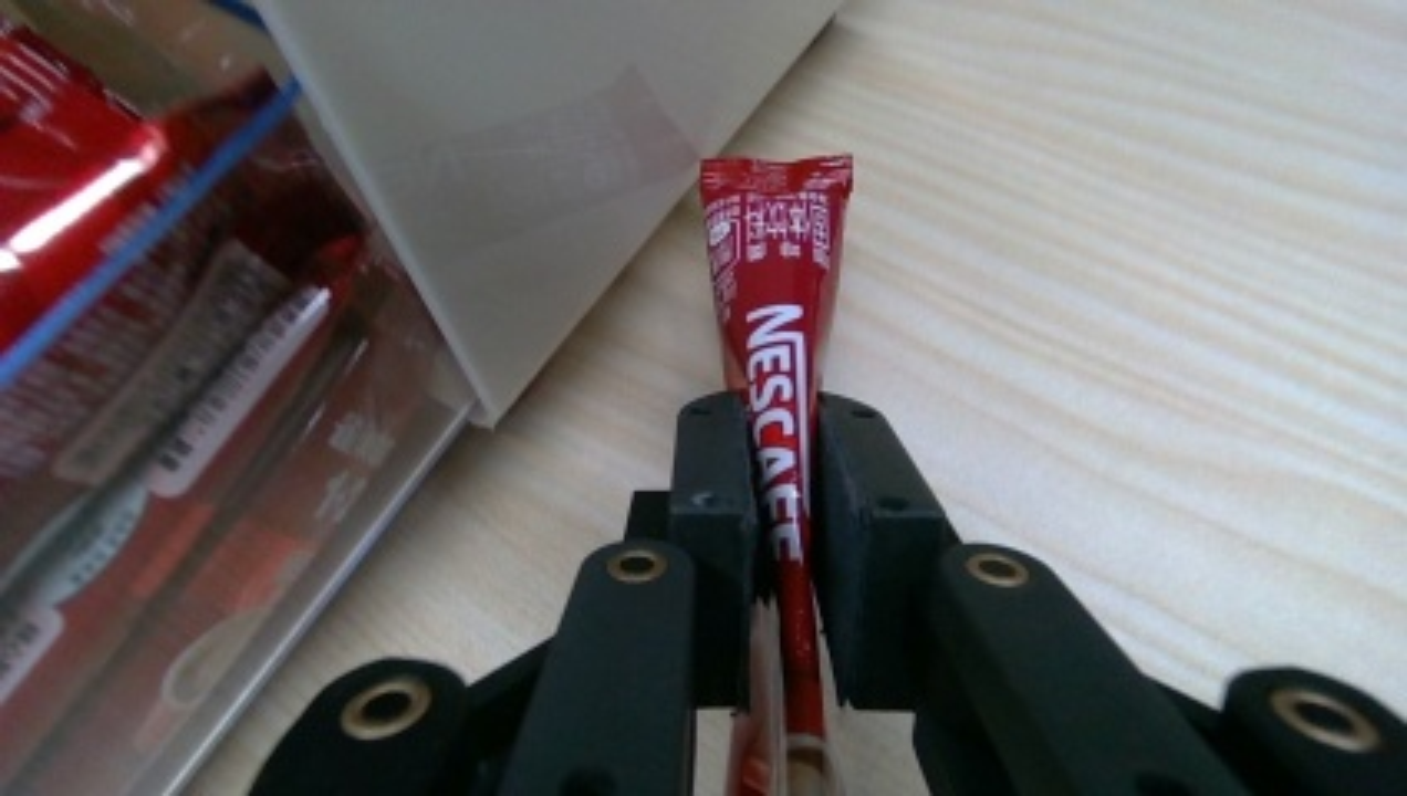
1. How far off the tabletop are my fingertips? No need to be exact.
19 millimetres
